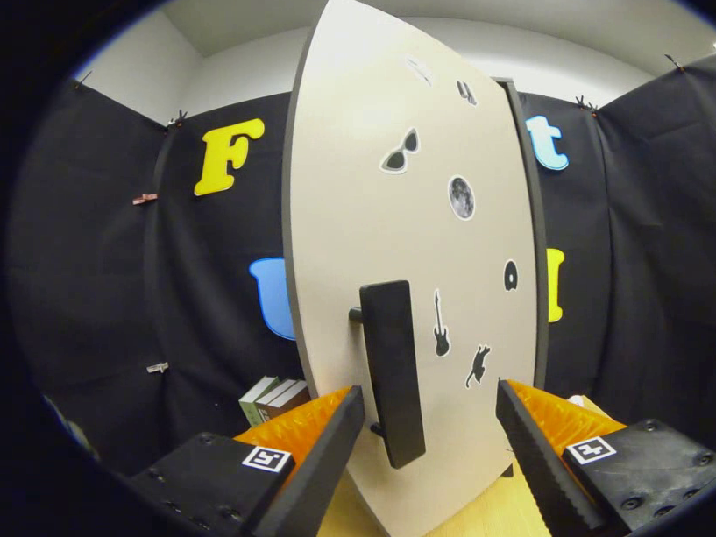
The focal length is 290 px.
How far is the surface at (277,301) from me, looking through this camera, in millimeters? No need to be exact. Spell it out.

Nine hundred seven millimetres

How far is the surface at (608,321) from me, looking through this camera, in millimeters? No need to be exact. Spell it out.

Eight hundred forty-two millimetres

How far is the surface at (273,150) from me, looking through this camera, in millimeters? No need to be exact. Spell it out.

Nine hundred forty-four millimetres

